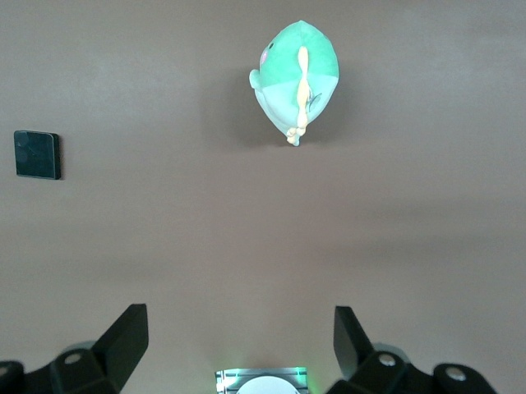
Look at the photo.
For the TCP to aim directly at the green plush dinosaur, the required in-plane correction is 50 millimeters right and 177 millimeters up.
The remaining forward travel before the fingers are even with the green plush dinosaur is 238 millimeters.
